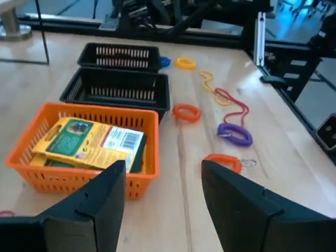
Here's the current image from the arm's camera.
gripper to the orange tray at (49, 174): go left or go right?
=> I'd say left.
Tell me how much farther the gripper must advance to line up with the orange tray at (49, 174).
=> 10.0 centimeters more.
